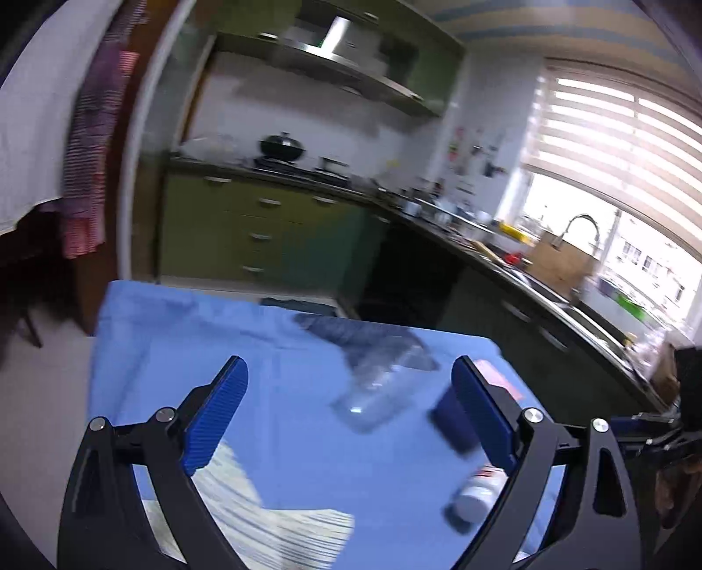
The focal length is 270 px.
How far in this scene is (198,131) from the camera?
4.777 feet

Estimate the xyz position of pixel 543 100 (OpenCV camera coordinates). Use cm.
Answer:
(131.7, -126.0, 111.9)

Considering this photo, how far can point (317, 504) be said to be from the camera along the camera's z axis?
16.2 centimetres

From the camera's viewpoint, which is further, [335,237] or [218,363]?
[335,237]

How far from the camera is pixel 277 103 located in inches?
62.57

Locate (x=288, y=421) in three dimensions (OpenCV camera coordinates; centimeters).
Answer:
(-5.7, 12.9, 23.1)

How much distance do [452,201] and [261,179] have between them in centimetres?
117.8

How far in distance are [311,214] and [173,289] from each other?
1372mm

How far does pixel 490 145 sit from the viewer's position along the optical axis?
4.841 feet

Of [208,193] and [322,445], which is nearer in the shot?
[322,445]

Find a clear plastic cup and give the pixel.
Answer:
(378, 394)

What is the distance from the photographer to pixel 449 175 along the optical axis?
180.9cm

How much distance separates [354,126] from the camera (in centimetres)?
191.0

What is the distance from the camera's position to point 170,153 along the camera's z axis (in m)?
1.16

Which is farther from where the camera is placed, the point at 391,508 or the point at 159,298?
the point at 159,298

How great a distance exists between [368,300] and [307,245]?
52.0 centimetres

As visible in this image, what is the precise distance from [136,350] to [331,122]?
6.866ft

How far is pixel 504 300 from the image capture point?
34.31 inches
